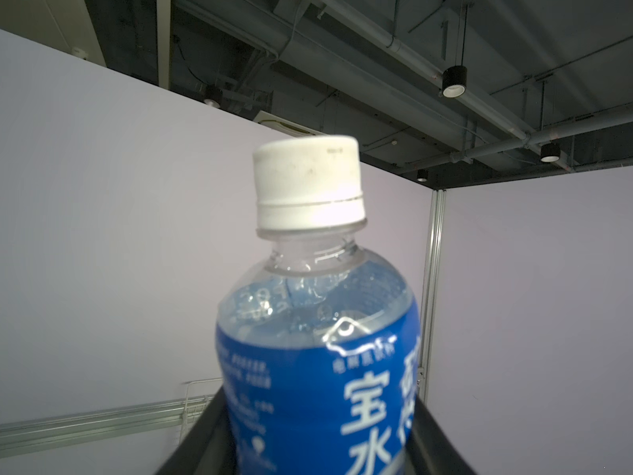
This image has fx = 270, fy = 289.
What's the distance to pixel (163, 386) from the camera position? Approximately 50.2 cm.
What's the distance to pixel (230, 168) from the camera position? Approximately 55.6 cm.
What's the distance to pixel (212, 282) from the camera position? Approximately 54.1 cm.
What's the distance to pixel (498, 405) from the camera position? Approximately 69.1 cm.
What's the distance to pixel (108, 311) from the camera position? Approximately 45.9 cm.
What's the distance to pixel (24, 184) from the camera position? Approximately 40.2 cm.
